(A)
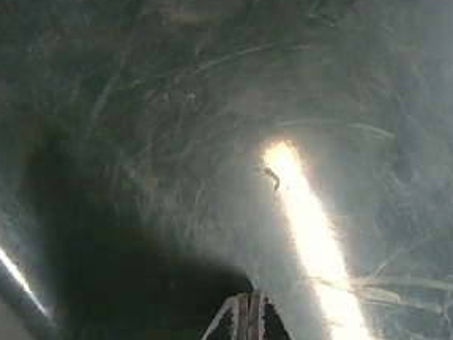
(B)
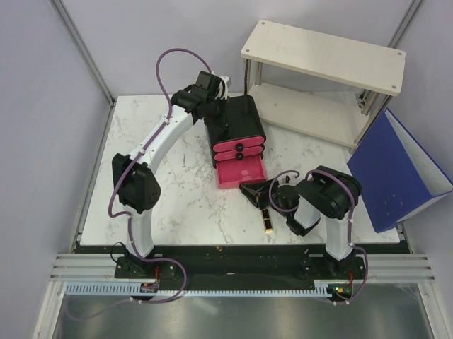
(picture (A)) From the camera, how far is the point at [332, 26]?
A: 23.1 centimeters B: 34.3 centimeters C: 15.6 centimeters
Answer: C
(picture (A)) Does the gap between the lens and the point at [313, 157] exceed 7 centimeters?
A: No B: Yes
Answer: B
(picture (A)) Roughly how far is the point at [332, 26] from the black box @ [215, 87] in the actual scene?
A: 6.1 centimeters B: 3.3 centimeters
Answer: B
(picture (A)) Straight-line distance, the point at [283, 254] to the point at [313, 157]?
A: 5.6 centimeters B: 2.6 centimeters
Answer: B
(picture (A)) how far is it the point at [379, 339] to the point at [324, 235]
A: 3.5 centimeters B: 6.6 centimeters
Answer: A
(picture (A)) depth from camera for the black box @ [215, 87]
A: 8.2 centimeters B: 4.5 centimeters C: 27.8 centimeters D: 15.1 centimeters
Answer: D
